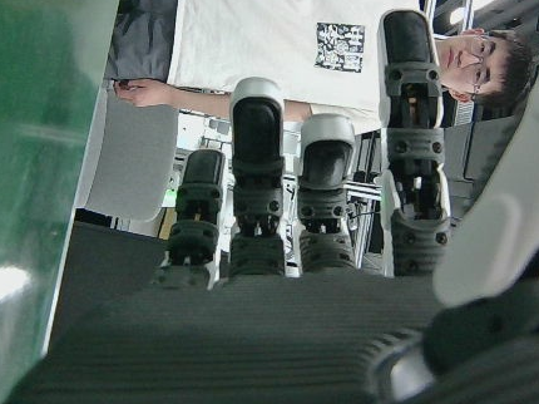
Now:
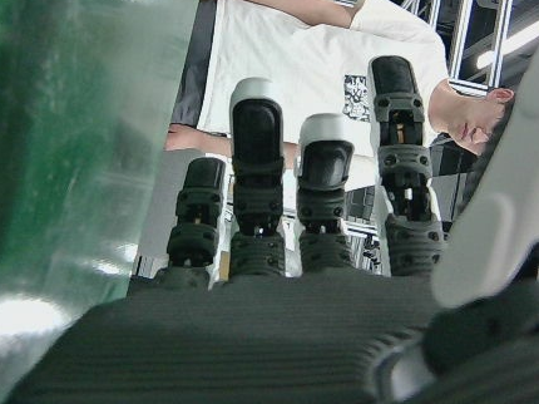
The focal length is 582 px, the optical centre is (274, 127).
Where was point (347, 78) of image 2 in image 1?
[320, 26]
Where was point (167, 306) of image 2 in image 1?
on the gripper
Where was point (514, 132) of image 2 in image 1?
moved
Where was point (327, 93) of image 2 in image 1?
[299, 42]
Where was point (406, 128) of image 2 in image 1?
moved
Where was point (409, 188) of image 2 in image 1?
moved
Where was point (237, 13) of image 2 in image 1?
out of view
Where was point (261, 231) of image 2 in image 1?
moved
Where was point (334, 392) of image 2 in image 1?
moved
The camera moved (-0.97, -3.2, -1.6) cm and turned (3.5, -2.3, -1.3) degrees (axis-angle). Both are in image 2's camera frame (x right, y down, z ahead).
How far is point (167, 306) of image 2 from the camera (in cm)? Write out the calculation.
In image 1: it moves with the camera, so can't triangulate
Estimated depth: about 13.8 cm
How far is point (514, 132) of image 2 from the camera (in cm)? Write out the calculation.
In image 1: it moved, so can't triangulate
Estimated depth: about 11.2 cm
